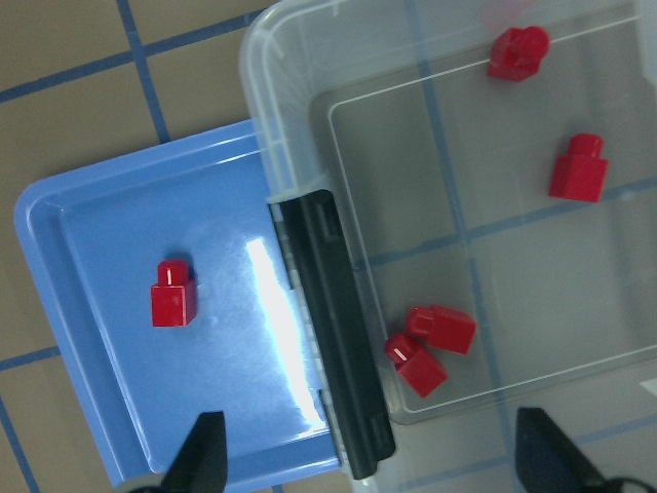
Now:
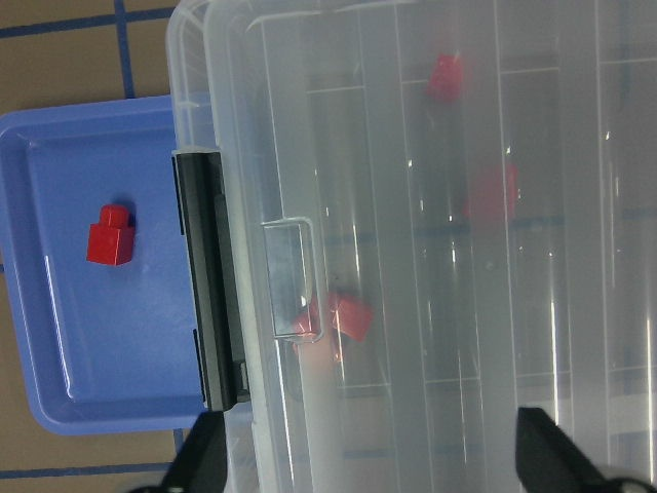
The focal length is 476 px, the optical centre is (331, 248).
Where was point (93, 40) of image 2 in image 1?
[111, 85]
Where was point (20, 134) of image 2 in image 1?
[49, 202]
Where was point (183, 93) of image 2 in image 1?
[274, 131]
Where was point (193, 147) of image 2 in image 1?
[298, 189]
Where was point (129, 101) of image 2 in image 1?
[168, 144]
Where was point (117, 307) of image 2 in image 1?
[189, 368]
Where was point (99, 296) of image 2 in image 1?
[167, 360]
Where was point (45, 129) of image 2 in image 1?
[78, 192]
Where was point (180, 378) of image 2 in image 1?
[270, 429]
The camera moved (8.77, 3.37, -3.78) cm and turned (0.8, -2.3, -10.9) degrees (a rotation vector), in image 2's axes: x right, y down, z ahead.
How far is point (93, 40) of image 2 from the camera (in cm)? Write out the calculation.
Match in image 1: (111, 85)
Lens distortion: small
Corrected for the turn = (111, 85) rotated by (-0.8, 2.3, 10.9) degrees = (168, 59)
Parallax in x = 168 - 93 = 75 px
Pixels from centre = 168 - 331 = -163 px
Depth = (focal length * move right - pixels from centre * move ahead) / parallax = (476 * 8.77 - (-163) * (-3.78)) / 75 = (4174.52 - 616.14) / 75 = 3558.38 / 75 = 47.4 cm
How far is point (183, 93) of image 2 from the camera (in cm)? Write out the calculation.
Match in image 1: (274, 131)
Lens distortion: small
Corrected for the turn = (274, 131) rotated by (-0.8, 2.3, 10.9) degrees = (316, 132)
Parallax in x = 316 - 183 = 133 px
Pixels from centre = 316 - 331 = -15 px
Depth = (focal length * move right - pixels from centre * move ahead) / parallax = (476 * 8.77 - (-15) * (-3.78)) / 133 = (4174.52 - 56.7) / 133 = 4117.82 / 133 = 31.0 cm
